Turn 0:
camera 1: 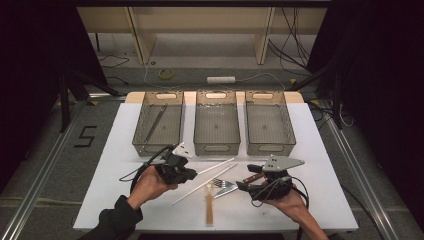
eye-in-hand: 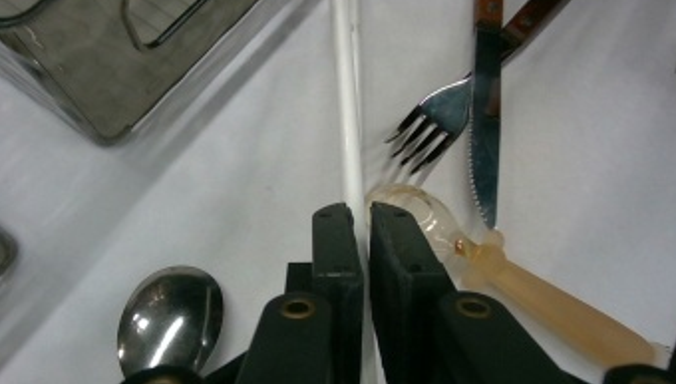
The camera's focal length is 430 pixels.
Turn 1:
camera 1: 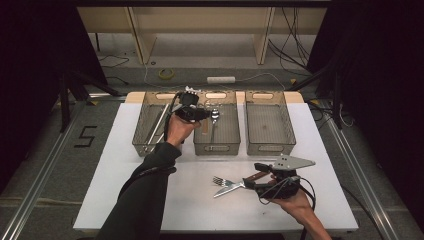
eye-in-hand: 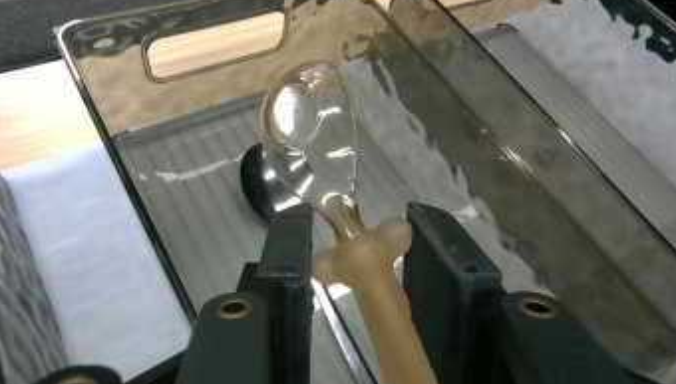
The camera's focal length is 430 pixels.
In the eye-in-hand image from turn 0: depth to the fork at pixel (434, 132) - 20.4 cm
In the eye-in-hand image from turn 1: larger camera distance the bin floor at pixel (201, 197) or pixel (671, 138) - Pixel (671, 138)
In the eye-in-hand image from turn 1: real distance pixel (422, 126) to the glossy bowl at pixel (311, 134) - 15.4 cm
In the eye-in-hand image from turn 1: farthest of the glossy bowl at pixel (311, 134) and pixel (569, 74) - Pixel (569, 74)
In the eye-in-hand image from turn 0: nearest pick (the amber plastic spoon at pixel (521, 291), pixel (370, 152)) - The amber plastic spoon at pixel (521, 291)
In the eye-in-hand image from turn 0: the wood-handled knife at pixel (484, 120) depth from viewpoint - 20.3 cm
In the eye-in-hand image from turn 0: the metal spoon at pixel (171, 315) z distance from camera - 15.7 cm
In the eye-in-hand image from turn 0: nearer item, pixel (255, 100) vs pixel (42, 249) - Pixel (42, 249)
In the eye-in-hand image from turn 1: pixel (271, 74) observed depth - 28.3 cm
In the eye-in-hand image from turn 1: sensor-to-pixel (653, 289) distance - 19.4 cm
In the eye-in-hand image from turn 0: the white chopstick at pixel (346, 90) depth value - 20.1 cm
